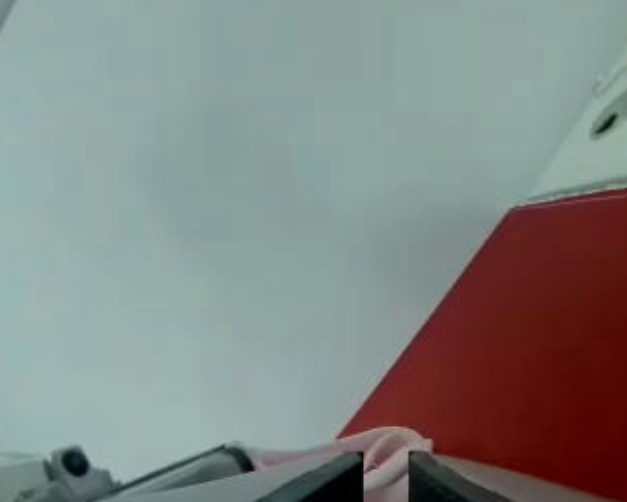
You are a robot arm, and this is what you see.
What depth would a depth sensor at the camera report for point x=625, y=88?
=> Roughly 7.4 inches
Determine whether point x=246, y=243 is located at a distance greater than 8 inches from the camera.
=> Yes
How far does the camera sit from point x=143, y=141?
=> Roughly 19.1 inches
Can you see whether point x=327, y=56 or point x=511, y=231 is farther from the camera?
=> Point x=327, y=56
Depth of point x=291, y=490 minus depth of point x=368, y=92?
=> Roughly -12.2 inches
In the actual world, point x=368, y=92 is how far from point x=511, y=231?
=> Roughly 9.7 inches
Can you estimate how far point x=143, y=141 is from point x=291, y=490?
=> Roughly 21.7 inches
